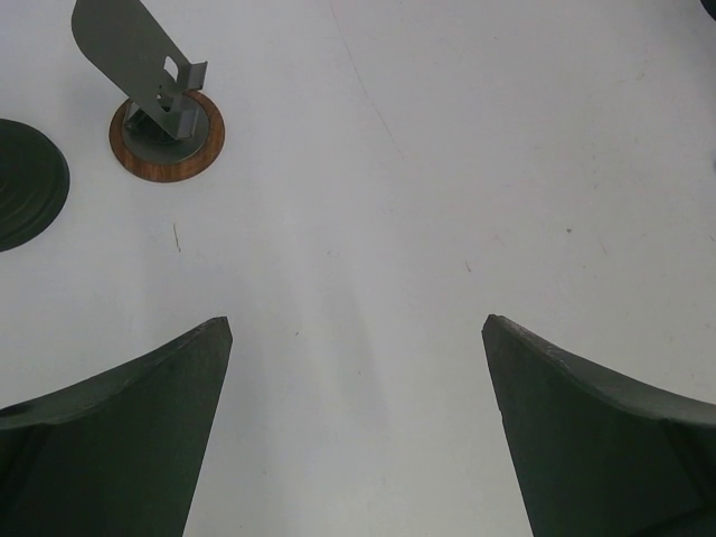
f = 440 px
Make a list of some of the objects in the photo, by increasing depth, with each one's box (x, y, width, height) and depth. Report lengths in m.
- gray metal bracket stand: [72, 0, 137, 164], 0.268 m
- dark green round object: [0, 120, 69, 132], 0.337 m

